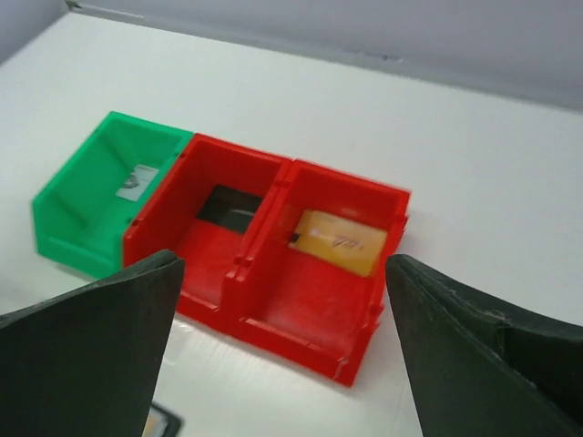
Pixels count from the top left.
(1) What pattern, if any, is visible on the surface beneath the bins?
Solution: None; it is plain
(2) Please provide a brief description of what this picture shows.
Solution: Two dark gripper fingers extend towards a green bin and two red bins standing side by side on a white surface, each bin holding a flat, card-like item.
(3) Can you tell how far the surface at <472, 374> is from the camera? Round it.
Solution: Somewhere near 0.08 m.
